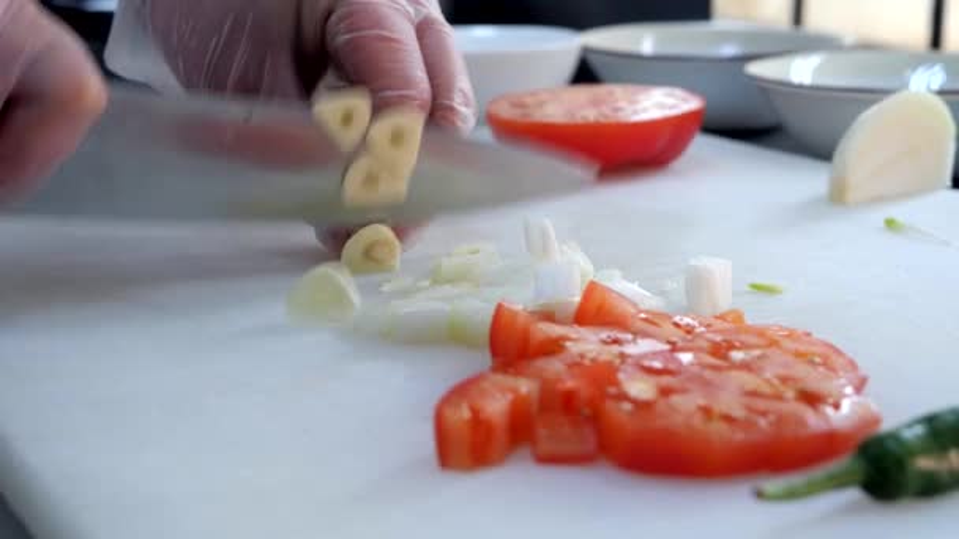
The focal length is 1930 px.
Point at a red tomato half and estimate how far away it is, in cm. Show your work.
Location: (603, 122)
Endpoints: (486, 115), (701, 126)
Apparent size = sqrt((701 - 486)^2 + (126 - 115)^2) = 215 px
True size: about 8.1 cm
Distance = focal length * true size / apparent size = 1930 * 8.1 / 215 = 72.7 cm
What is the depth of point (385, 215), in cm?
59.6
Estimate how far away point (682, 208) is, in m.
0.677
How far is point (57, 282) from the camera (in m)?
0.602
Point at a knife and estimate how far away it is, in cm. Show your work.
Location: (275, 166)
Endpoints: (14, 208), (592, 180)
Apparent size = sqrt((592 - 14)^2 + (208 - 180)^2) = 579 px
True size: about 17.6 cm
Distance = focal length * true size / apparent size = 1930 * 17.6 / 579 = 58.7 cm
